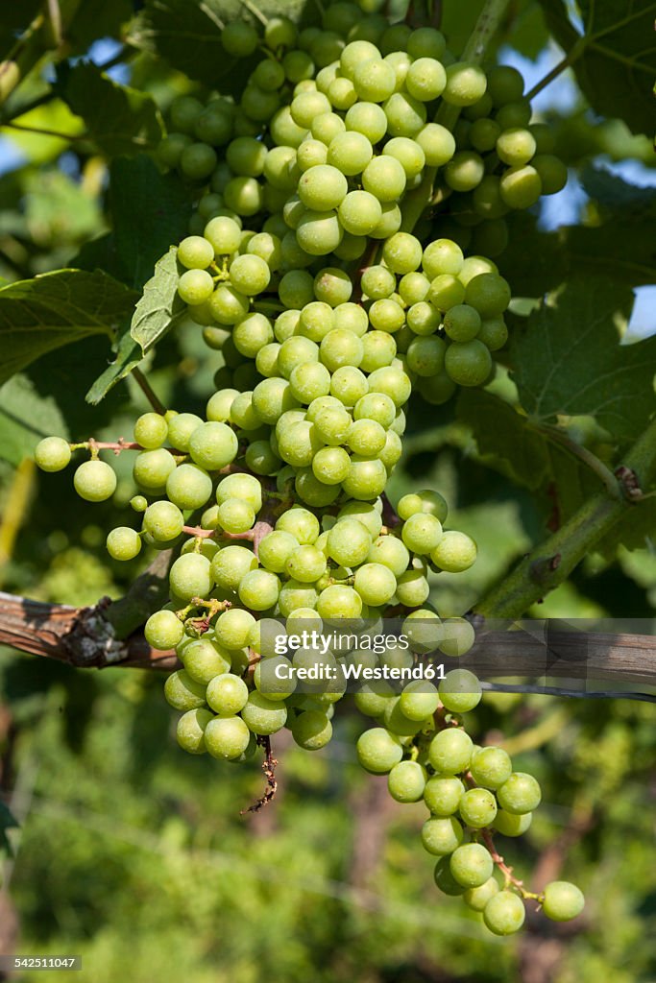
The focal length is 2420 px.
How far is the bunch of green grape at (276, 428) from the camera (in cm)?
70.4
